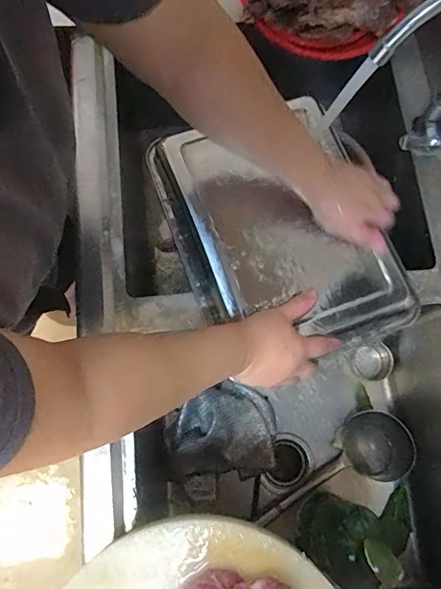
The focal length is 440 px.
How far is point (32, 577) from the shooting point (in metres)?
1.18

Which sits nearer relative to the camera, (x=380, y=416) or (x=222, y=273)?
(x=222, y=273)

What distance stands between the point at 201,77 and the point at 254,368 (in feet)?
1.04

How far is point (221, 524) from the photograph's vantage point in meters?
0.51

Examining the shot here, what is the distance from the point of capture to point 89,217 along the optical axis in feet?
2.12

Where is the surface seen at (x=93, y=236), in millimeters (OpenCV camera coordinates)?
(-182, -83, 638)

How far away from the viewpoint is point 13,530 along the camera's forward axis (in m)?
1.24

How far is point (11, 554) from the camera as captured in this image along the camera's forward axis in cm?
121.3

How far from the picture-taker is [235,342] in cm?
51.8

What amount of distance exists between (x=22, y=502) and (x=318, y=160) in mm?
1249

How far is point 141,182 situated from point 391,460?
0.73 metres

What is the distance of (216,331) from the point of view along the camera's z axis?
0.51m

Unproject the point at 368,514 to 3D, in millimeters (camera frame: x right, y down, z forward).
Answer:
(218, 324, 646)

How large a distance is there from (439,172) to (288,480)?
591 mm

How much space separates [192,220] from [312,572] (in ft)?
1.49

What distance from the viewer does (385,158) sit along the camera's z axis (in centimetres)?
77.0

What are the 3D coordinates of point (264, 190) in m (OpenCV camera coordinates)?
(0.061, -0.143, 0.613)

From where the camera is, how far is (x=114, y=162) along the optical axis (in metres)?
0.68

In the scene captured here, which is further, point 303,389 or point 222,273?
point 303,389

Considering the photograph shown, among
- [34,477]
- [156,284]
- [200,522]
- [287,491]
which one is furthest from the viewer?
[34,477]

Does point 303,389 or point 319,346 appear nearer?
point 319,346

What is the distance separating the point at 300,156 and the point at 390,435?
0.54 metres

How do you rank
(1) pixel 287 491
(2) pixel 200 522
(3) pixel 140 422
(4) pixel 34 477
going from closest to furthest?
(3) pixel 140 422 → (2) pixel 200 522 → (1) pixel 287 491 → (4) pixel 34 477
